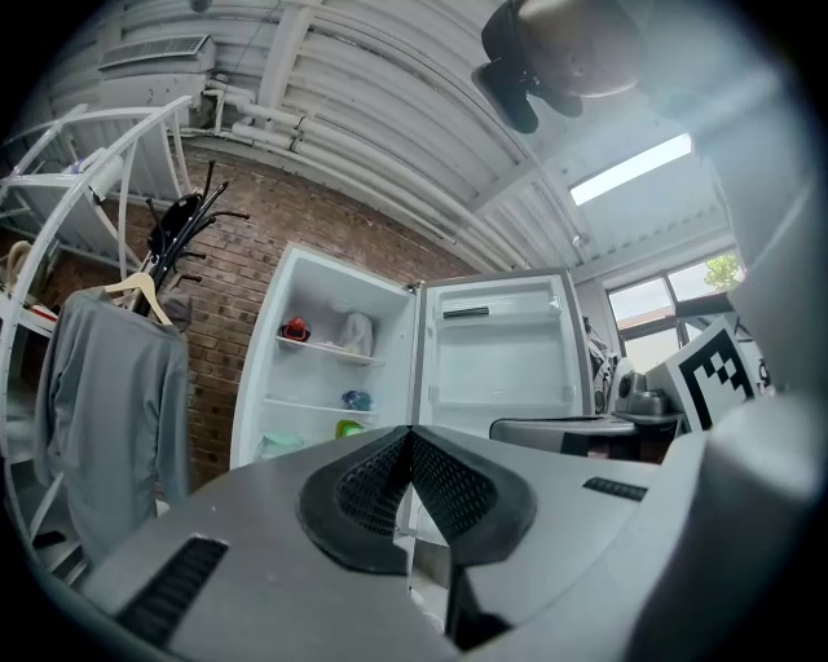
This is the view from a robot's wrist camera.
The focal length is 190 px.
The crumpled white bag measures 14 cm across.
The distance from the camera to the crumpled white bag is 83 cm.
